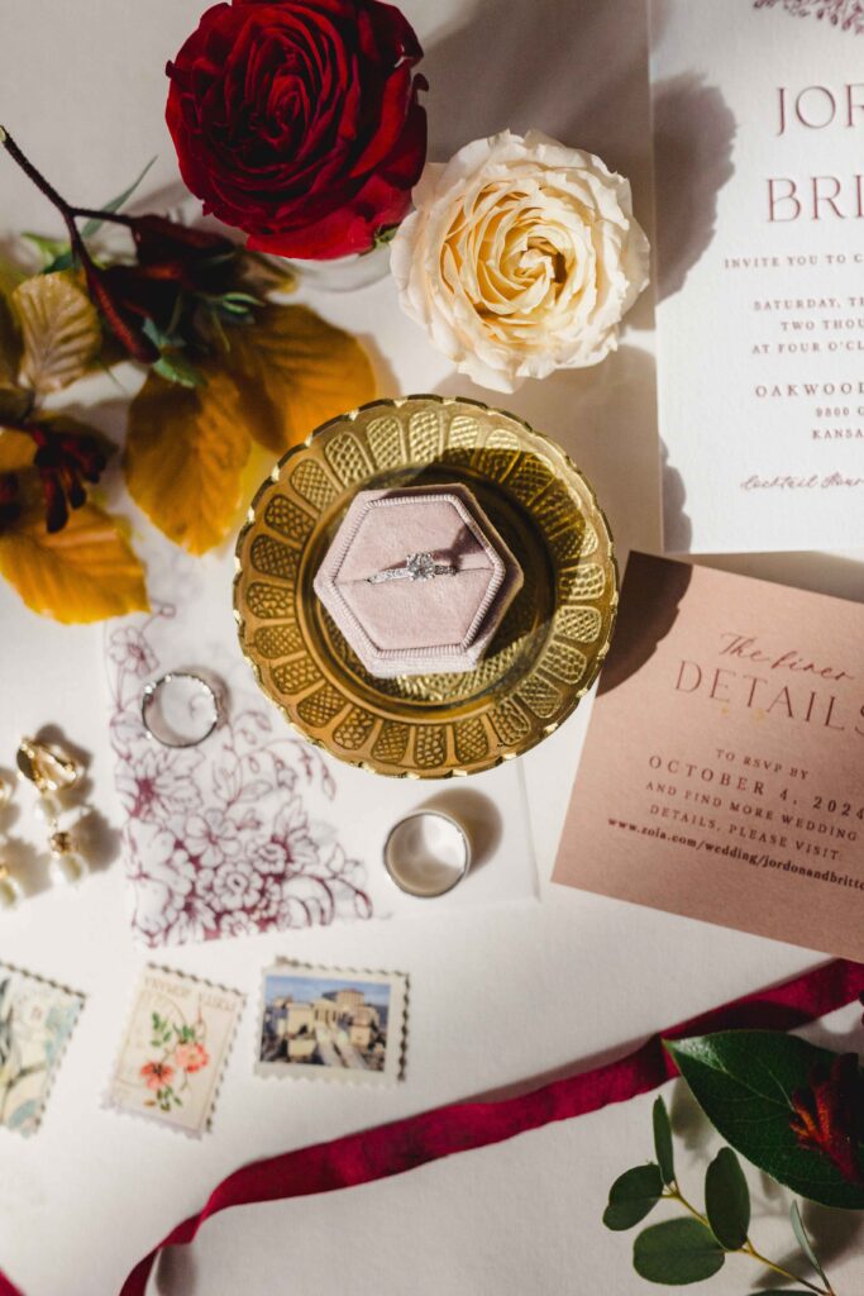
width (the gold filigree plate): 9 cm
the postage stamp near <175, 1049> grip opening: 3 cm
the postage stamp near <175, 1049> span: 4 cm
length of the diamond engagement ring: 2 cm
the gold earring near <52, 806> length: 4 cm
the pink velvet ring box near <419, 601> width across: 5 cm
